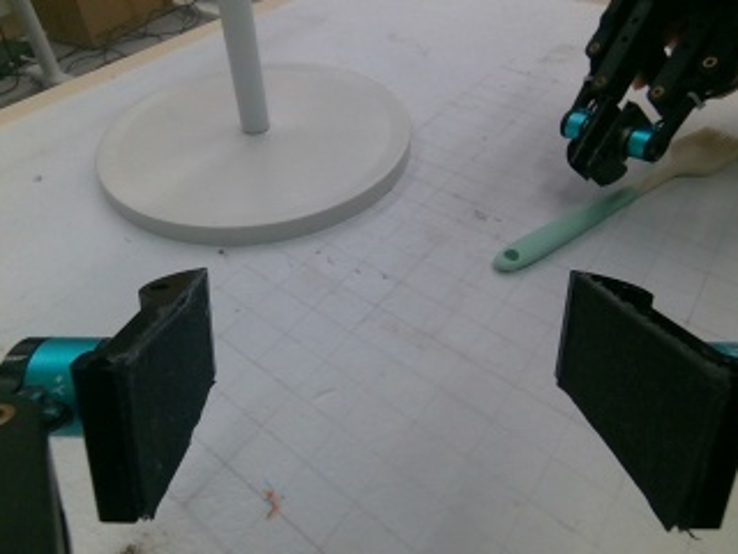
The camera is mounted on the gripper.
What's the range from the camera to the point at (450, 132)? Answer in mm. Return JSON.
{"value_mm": 350}
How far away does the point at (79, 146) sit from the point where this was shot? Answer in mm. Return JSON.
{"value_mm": 340}
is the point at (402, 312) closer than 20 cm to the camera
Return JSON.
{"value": false}
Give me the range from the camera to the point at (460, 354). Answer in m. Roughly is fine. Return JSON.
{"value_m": 0.22}
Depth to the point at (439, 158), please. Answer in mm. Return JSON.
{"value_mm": 329}
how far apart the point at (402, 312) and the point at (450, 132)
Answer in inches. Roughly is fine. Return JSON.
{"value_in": 7}
